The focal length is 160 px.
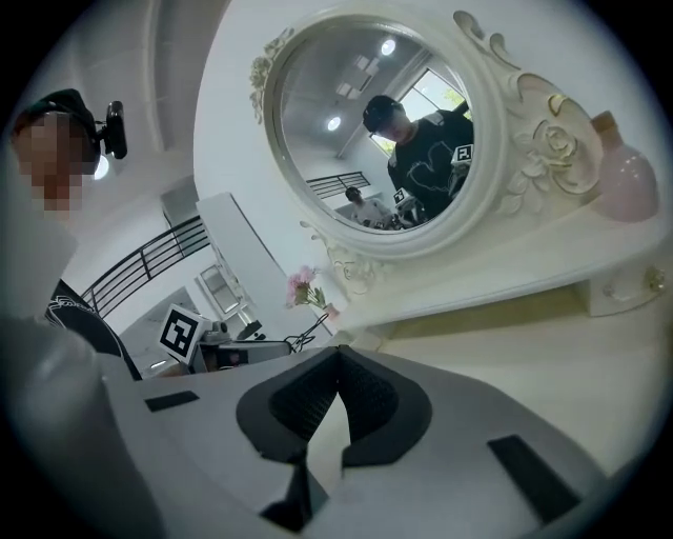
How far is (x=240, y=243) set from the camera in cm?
90.8

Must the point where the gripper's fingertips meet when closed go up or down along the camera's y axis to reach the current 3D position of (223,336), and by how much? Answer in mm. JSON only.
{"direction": "down", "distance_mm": 53}

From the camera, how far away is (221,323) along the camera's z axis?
0.739 ft

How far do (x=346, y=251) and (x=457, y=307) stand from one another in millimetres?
316

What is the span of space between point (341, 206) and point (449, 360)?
421mm

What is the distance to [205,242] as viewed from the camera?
2766 mm

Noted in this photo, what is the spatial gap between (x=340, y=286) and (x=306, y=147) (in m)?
0.490

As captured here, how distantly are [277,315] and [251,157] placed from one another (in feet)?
2.689

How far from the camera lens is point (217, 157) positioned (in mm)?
822

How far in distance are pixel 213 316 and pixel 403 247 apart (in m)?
3.042

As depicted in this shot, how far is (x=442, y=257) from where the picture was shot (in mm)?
276

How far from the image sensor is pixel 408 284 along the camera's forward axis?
35.4 cm

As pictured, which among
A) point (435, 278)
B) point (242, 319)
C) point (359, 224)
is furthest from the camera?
point (242, 319)

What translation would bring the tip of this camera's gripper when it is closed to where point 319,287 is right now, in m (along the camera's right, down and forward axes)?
(-0.065, 0.016, 0.499)

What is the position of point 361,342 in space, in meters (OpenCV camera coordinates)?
(0.054, 0.170, 0.351)

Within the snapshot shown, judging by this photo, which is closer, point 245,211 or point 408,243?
point 408,243

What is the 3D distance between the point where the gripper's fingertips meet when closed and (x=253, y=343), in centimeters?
16.5

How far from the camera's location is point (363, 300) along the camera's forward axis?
487mm

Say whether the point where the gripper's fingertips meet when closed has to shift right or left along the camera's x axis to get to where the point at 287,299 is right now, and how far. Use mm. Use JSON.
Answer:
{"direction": "left", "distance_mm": 163}

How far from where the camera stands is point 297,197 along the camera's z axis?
448 mm

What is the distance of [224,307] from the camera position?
1519 millimetres

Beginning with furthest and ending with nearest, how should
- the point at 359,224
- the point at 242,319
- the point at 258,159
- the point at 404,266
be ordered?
the point at 242,319
the point at 258,159
the point at 359,224
the point at 404,266

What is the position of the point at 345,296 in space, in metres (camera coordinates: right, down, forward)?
(0.030, 0.107, 0.636)

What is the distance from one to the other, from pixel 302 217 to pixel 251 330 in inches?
79.82

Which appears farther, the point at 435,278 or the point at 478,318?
the point at 435,278

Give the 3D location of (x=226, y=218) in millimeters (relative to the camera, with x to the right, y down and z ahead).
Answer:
(-742, -343, 911)

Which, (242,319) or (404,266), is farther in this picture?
(242,319)
